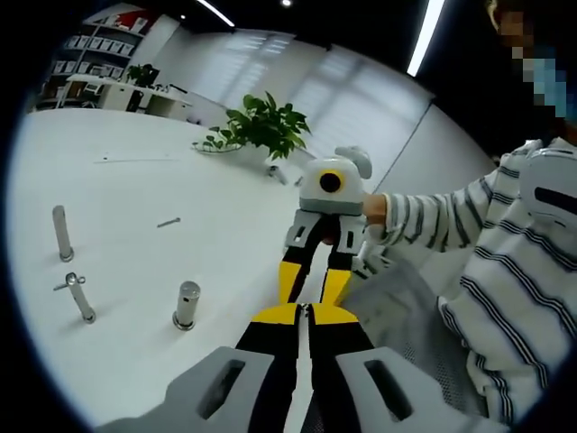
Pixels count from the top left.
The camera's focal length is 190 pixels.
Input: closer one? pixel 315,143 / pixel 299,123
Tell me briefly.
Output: Pixel 299,123, I think.
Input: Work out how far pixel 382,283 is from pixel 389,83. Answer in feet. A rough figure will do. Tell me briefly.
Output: Roughly 9ft.
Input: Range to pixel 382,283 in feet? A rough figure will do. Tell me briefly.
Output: The camera is 1ft from pixel 382,283.
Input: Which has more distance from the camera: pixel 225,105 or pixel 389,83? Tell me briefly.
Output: Pixel 225,105.
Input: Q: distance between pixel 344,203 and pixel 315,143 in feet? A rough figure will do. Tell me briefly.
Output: ~8ft
